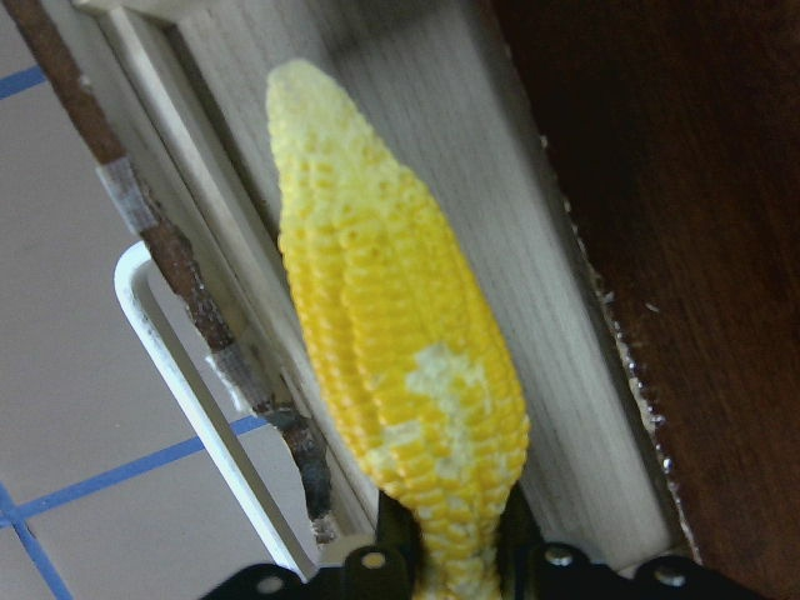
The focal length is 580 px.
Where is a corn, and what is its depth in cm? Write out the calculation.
Pixel: (406, 346)
Edge pixels: (313, 365), (480, 291)
Apparent size = sqrt((480 - 313)^2 + (365 - 291)^2) = 183 px
Real size: about 4.0 cm
Depth = focal length * real size / apparent size = 580 * 4.0 / 183 = 12.7 cm
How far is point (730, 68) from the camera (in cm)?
15.1
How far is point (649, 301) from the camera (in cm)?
16.2
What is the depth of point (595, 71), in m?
0.148
